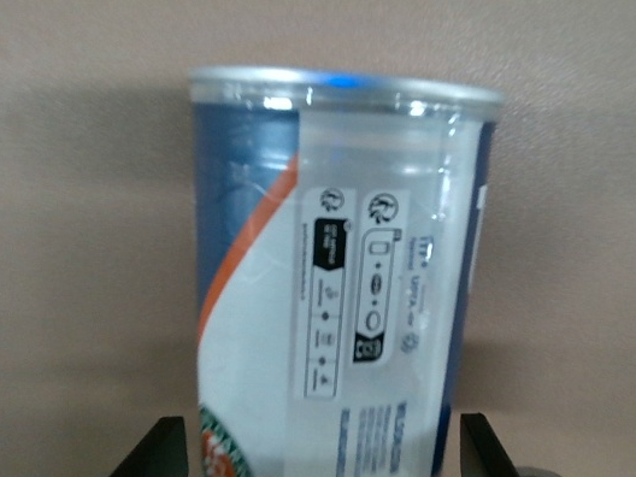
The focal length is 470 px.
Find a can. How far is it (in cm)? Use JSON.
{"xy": [342, 180], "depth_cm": 9.1}
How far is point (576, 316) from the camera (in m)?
0.162
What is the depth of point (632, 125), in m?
0.143
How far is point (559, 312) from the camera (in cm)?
16.2
